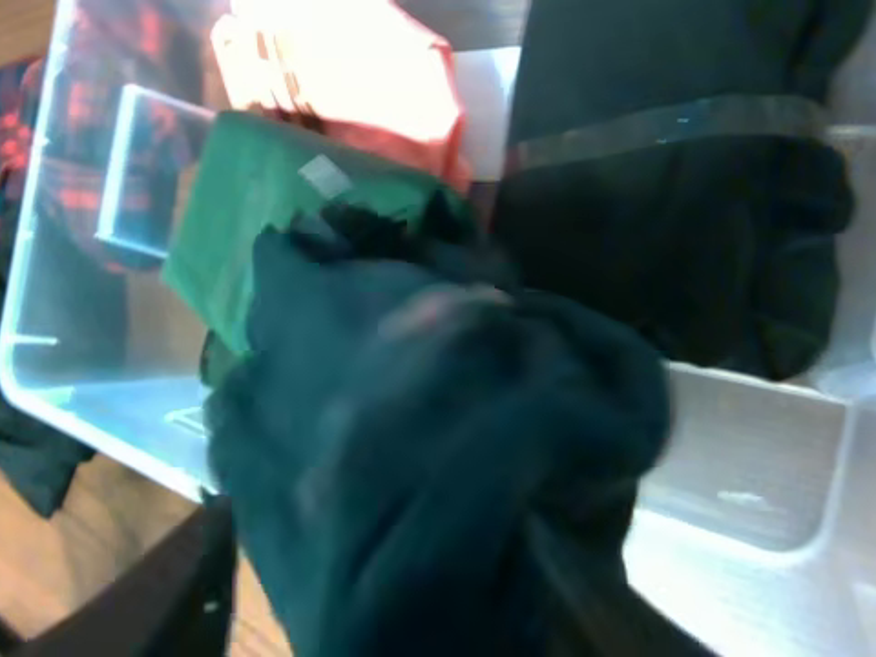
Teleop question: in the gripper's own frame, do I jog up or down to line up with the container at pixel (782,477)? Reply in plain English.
The gripper should go down.
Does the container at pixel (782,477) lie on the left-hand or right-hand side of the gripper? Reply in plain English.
Right, that's it.
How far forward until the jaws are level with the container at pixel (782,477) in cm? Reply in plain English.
Approx. 11.8 cm.
